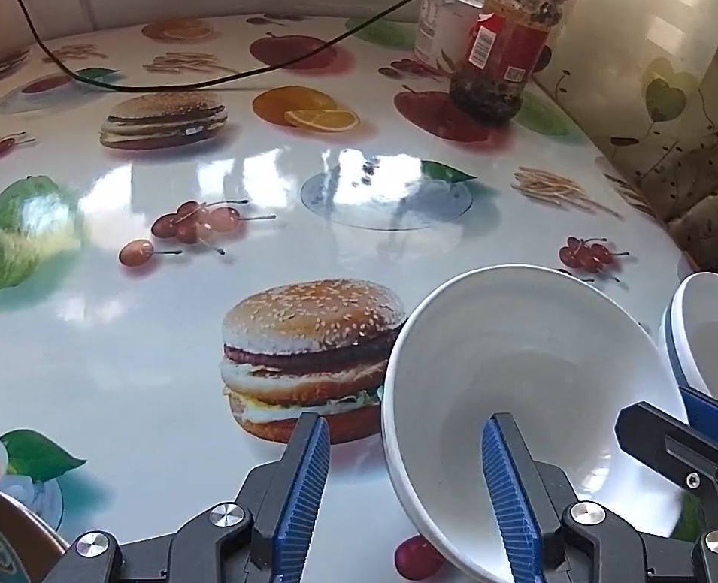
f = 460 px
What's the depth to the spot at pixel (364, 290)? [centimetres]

~23 centimetres.

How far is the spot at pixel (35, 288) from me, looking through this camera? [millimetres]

~196 millimetres.

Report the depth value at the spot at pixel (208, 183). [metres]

~0.26 metres.

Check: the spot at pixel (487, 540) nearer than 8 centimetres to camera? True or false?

False.

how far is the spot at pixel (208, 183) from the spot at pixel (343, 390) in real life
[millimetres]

~149 millimetres.

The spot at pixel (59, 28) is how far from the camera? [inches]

~14 inches.

